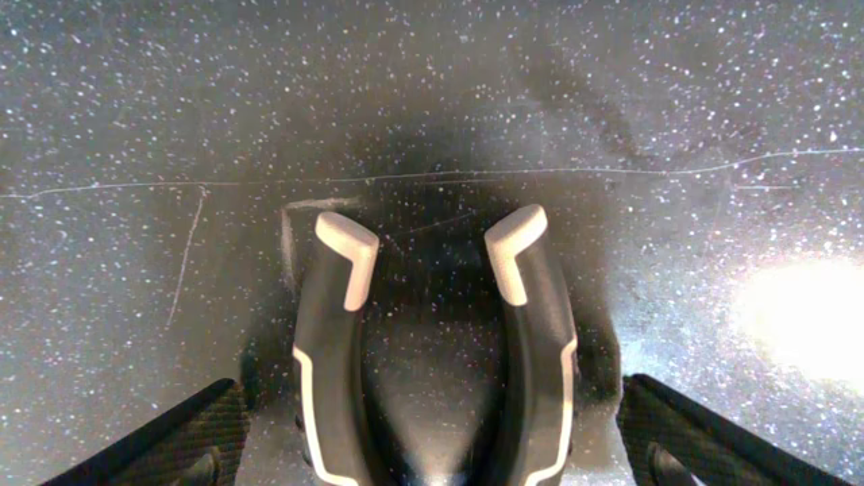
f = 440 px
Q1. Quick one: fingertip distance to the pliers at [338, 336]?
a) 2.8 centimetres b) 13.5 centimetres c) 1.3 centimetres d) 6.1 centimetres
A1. a) 2.8 centimetres

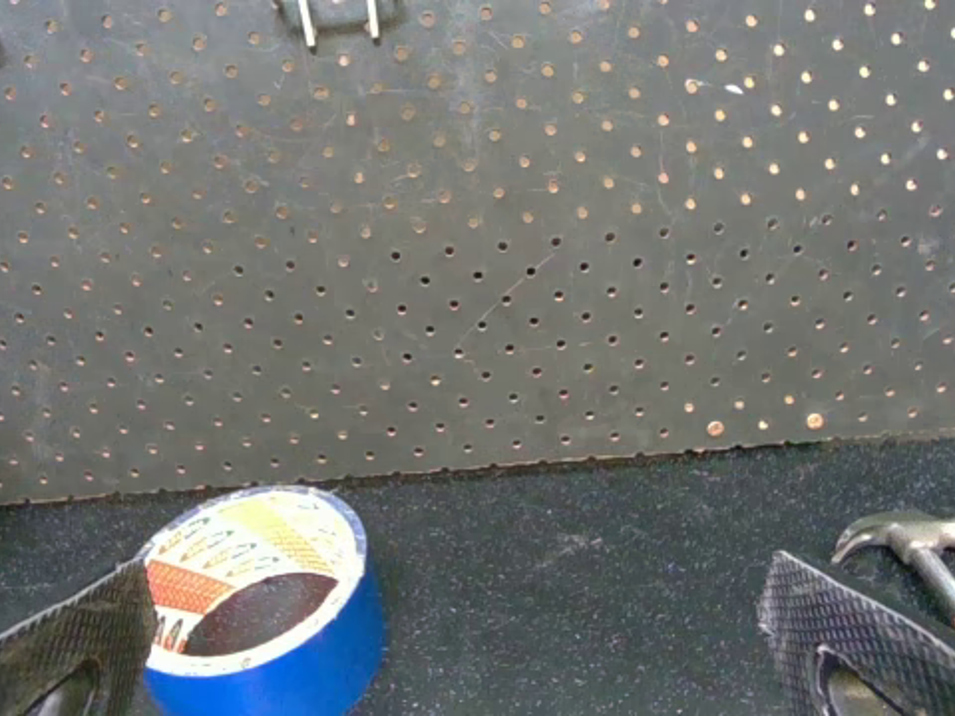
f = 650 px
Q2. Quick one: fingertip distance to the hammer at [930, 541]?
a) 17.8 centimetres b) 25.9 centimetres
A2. b) 25.9 centimetres

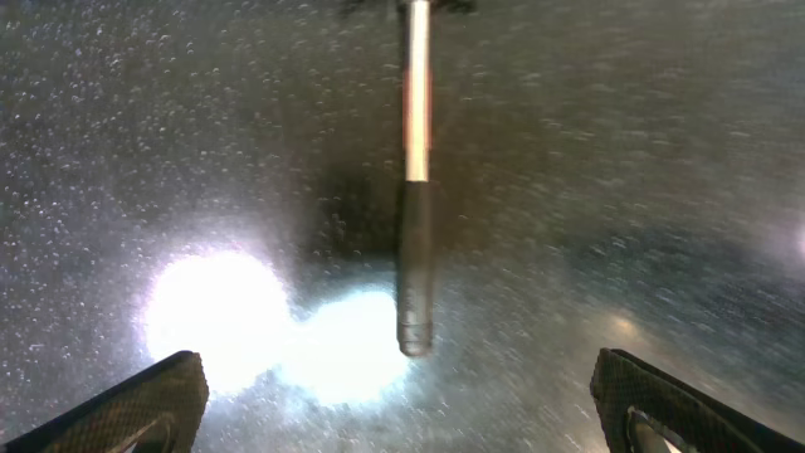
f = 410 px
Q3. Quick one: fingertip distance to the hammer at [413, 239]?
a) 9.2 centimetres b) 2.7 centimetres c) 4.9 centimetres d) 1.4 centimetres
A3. a) 9.2 centimetres

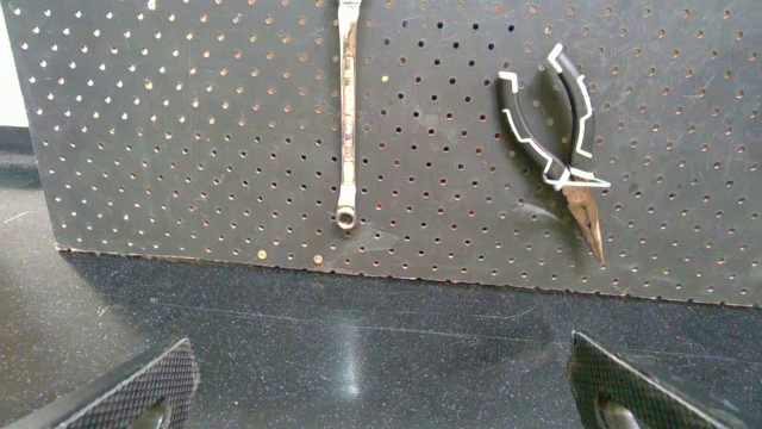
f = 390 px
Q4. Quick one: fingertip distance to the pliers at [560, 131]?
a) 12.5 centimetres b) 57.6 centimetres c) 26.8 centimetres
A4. c) 26.8 centimetres

